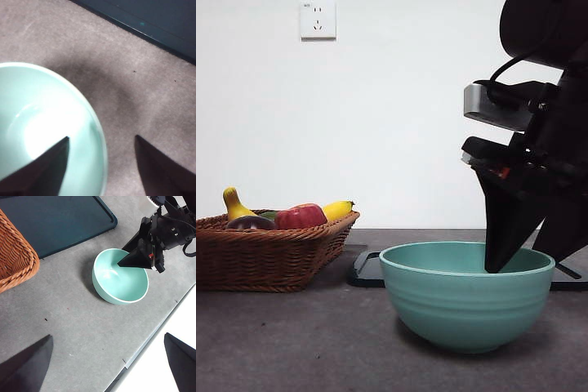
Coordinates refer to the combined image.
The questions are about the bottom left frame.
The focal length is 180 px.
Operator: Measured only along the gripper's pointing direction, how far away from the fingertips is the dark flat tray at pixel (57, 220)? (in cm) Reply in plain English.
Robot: The along-axis distance from the fingertips to the dark flat tray at pixel (57, 220) works out to 33.9 cm.
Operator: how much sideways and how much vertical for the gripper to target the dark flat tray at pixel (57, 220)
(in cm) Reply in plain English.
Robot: The lateral and vertical move bringing the gripper in line with the dark flat tray at pixel (57, 220) is 11.6 cm to the left and 7.9 cm up.
